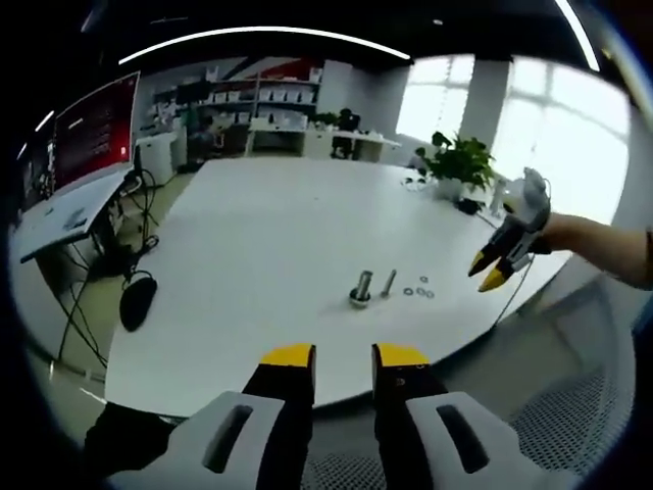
viewer distance to the loose bolt seen at (389, 283) ... 0.368 m
sensor-to-potted plant seen at (459, 158) distance ... 0.829 m
the loose bolt seen at (389, 283) to the threaded stud seen at (361, 288) dist ... 0.059 m
range to the spot at (392, 308) ... 0.365 m
the white table seen at (264, 255) to the potted plant seen at (459, 158) straight line ... 0.924 m
